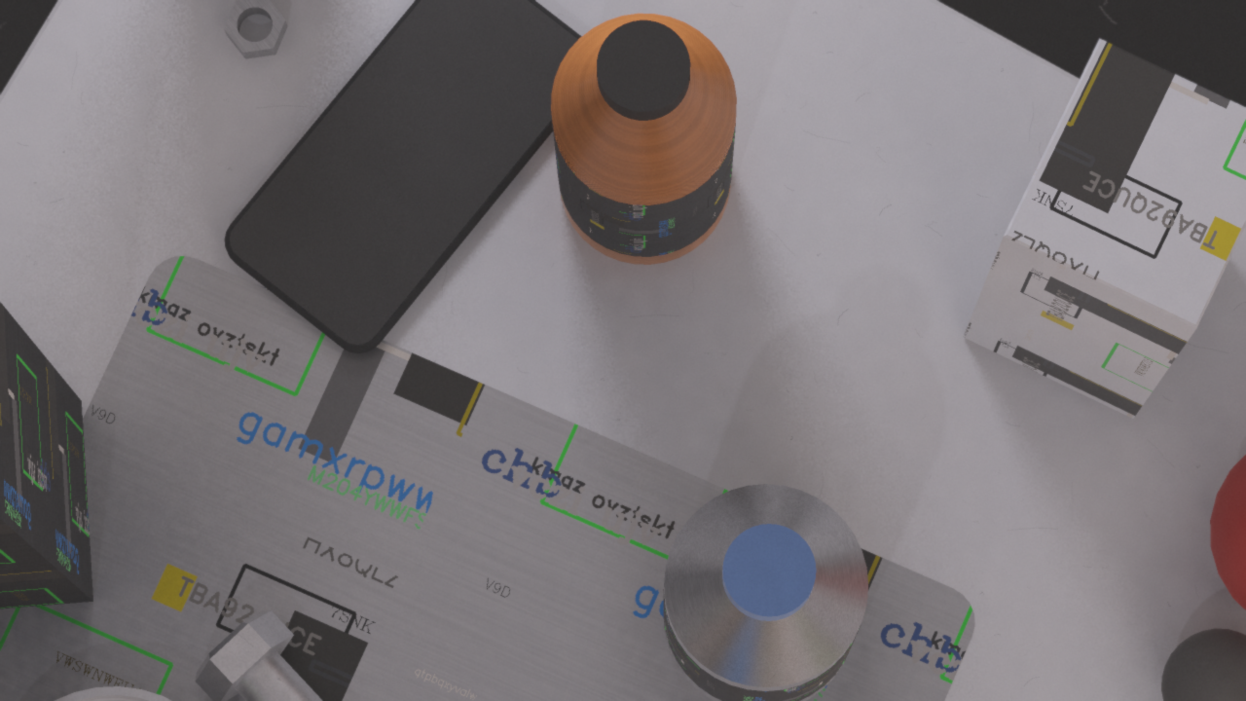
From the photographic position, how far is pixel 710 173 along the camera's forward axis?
1450mm

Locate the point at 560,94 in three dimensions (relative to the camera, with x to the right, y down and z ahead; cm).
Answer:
(-2.1, -8.4, 143.7)

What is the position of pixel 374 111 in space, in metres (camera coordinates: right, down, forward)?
(-0.089, -0.085, 1.560)

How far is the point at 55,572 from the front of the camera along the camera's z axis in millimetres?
1454

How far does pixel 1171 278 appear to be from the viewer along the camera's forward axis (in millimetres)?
1368

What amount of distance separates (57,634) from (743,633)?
0.868 ft

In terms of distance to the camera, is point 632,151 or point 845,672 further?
point 845,672

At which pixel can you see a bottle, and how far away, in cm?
[763, 595], 140.0 cm

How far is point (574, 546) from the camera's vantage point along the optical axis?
154.1 cm

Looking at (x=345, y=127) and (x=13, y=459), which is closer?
(x=13, y=459)

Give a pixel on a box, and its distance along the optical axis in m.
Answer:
[1118, 233], 1.370 m

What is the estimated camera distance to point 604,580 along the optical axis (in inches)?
60.59

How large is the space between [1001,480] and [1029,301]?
11.8 centimetres

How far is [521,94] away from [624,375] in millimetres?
107

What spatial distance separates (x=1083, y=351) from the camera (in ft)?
4.852

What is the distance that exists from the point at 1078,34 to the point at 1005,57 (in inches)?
29.40

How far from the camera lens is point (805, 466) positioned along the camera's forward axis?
5.071ft

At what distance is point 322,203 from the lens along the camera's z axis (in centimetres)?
155.4
